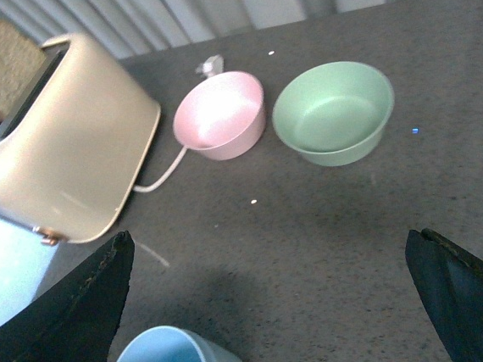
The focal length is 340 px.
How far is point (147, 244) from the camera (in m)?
0.40
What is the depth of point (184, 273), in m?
0.36
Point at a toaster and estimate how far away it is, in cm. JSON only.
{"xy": [54, 167], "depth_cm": 35.1}
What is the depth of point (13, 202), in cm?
33.6
